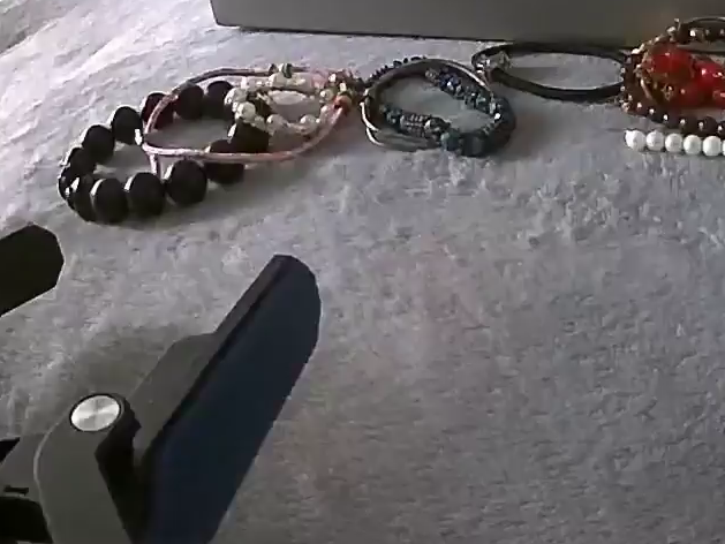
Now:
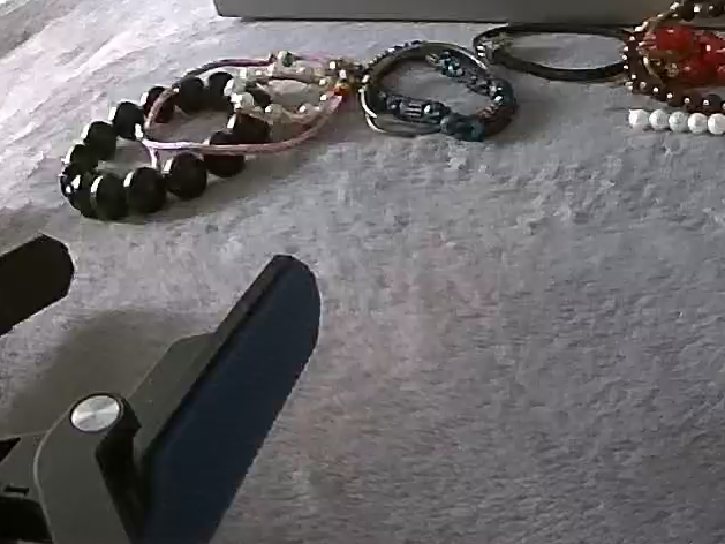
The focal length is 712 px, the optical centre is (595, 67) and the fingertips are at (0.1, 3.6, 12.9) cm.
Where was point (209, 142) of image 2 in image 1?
[209, 149]
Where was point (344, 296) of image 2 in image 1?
[348, 305]
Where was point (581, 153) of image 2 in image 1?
[580, 171]
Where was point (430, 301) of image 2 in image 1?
[434, 312]
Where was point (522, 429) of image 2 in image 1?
[525, 436]
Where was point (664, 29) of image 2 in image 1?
[661, 52]
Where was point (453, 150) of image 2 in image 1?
[454, 165]
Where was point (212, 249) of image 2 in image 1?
[215, 256]
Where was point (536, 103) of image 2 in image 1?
[535, 121]
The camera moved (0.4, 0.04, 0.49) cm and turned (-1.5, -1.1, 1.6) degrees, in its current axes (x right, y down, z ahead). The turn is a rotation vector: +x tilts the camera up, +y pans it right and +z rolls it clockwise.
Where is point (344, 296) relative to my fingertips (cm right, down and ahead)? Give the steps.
In image 1: (348, 305)
Lens distortion: large, but it has little effect on this depth
With the camera's turn undone = (348, 305) rotated by (1.5, 1.1, -1.6) degrees = (372, 290)
Disparity in x = 372 - 344 = 28 px
Pixels from centre = 372 - 595 = -223 px
Depth = (focal length * move right - pixels from centre * move ahead) / disparity = (712 * 0.4 - (-223) * 0.49) / 28 = (284.8 - (-109.27)) / 28 = 394.07 / 28 = 14.1 cm
Right of the camera ~ -5.4 cm
Down from the camera ~ 4.9 cm
From the fingertips = (right, down, depth) - fingertips = (-5.4, 4.9, 14.1) - (0.1, 3.6, 12.9) = (-5.5, 1.3, 1.2) cm
Would closing now pinch that exact spot? no
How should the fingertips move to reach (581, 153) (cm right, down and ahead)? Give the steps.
In image 1: (580, 171)
Lens distortion: small
With the camera's turn undone = (580, 171) rotated by (1.5, 1.1, -1.6) degrees = (596, 152)
Disparity in x = 596 - 581 = 15 px
Pixels from centre = 596 - 595 = 1 px
Depth = (focal length * move right - pixels from centre * move ahead) / disparity = (712 * 0.4 - 1 * 0.49) / 15 = (284.8 - 0.49) / 15 = 284.31 / 15 = 19.0 cm
Right of the camera = (x - centre x) * depth / focal length = (581 - 595) * 19.0 / 712 = -0.4 cm
Down from the camera = (y - centre y) * depth / focal length = (153 - 67) * 19.0 / 712 = 2.3 cm
From the fingertips = (right, down, depth) - fingertips = (-0.4, 2.3, 19.0) - (0.1, 3.6, 12.9) = (-0.5, -1.3, 6.1) cm
Would closing now pinch that exact spot? no
